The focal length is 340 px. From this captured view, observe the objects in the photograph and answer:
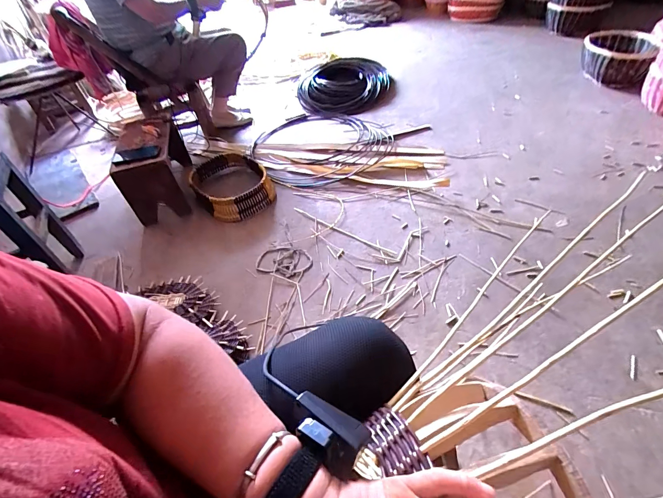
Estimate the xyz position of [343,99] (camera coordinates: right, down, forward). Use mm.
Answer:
(69, -875, 2014)

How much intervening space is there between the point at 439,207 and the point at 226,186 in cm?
100.1

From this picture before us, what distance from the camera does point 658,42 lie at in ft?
6.32

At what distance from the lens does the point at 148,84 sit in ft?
5.54

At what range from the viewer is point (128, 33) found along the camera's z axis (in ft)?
5.00

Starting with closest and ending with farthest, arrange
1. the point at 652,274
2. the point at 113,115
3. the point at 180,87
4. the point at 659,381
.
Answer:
the point at 659,381
the point at 652,274
the point at 180,87
the point at 113,115

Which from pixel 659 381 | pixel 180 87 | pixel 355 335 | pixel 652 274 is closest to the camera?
pixel 355 335

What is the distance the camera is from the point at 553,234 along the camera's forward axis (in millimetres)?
1148

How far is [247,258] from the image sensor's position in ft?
4.06

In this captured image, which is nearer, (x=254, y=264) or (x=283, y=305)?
(x=283, y=305)

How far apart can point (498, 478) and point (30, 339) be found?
350 mm

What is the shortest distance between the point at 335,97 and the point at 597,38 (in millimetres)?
1591

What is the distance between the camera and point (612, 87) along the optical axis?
1.88 metres

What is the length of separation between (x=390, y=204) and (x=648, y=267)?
0.83m

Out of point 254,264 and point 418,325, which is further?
point 254,264

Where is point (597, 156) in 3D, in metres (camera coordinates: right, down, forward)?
(1.127, -0.393, 1.455)

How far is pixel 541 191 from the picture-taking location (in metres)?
1.31

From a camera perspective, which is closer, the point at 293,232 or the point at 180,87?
the point at 293,232

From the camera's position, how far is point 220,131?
1976 mm

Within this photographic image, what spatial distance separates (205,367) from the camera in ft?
0.97

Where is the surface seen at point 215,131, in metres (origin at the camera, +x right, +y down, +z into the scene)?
(-0.667, -0.676, 1.967)

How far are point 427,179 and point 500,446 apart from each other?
99.0 cm

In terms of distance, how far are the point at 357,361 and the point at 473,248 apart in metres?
0.84
